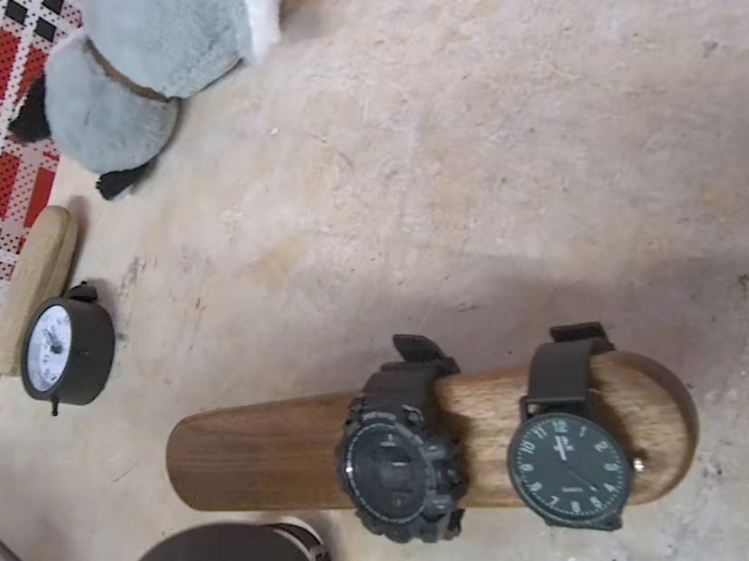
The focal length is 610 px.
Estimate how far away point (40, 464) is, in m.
0.575
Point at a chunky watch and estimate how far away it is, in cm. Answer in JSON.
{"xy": [398, 455], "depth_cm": 23.8}
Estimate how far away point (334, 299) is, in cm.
39.9
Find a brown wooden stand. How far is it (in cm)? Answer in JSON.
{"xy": [253, 455], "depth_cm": 30.4}
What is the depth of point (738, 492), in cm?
25.2
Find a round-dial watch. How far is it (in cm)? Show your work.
Pixel: (65, 364)
Edges: (48, 300), (85, 403)
Span in the image = √((85 − 48)² + (403 − 300)²) = 109 px
Actual span ≈ 9.1 cm
Distance from the camera = focal length × actual span / span in the image = 610 × 9.1 / 109 = 50.9 cm
